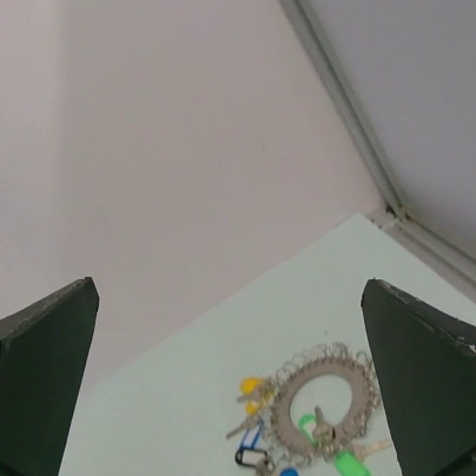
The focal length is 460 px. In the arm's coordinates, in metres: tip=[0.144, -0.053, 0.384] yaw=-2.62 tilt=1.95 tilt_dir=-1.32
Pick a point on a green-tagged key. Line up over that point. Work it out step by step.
Green-tagged key: pixel (354, 471)
Spot straight below the gripper: below the image
Error right in the image: about -0.084 m
Error up in the image: about 0.204 m
Image right, in the arm's axes = (cos(yaw), sin(yaw)) = (cos(-2.62), sin(-2.62)) = (-0.867, -0.498)
Image up, in the arm's axes = (-sin(yaw), cos(yaw)) = (0.498, -0.867)
Move = error right * image right + error up * image up = -0.084 * (-0.867, -0.498) + 0.204 * (0.498, -0.867) = (0.174, -0.135) m
Target = tip + move = (0.144, -0.053) + (0.174, -0.135) = (0.318, -0.188) m
Distance to move = sqrt(0.174^2 + (-0.135)^2) = 0.220 m
Lined up to begin with (within 0.02 m)? 0.220 >= 0.02, so no
